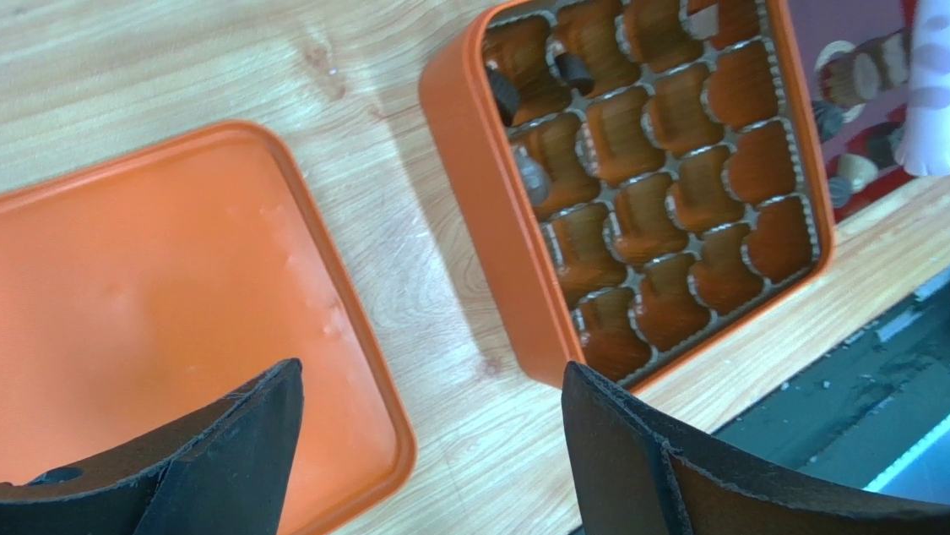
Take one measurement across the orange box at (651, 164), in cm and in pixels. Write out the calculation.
Physical span ≈ 19.4 cm
Opposite edges: (469, 231), (809, 107)
Apparent span = √((809 − 469)² + (231 − 107)²) = 362 px
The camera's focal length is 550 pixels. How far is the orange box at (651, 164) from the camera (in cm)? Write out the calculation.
Distance from the camera = focal length × physical span / apparent span = 550 × 19.4 / 362 = 29.5 cm
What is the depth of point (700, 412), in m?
0.356
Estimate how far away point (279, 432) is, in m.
0.124
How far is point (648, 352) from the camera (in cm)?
27.2
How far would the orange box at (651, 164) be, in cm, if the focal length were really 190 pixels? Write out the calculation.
Distance from the camera = focal length × physical span / apparent span = 190 × 19.4 / 362 = 10.2 cm
